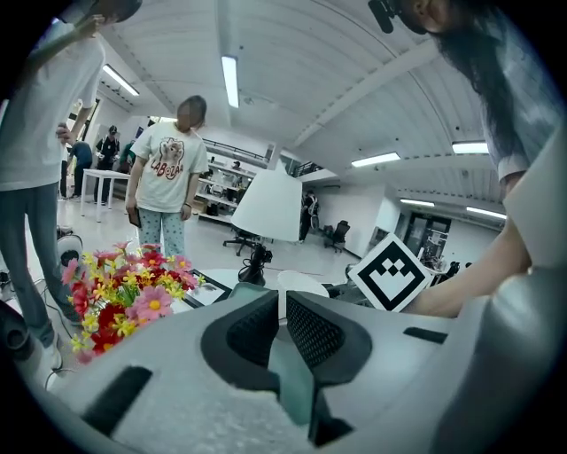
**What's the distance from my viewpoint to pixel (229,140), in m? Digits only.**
3.47

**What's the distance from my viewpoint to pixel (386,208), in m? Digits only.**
4.00

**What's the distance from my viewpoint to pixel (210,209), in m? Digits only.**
3.22

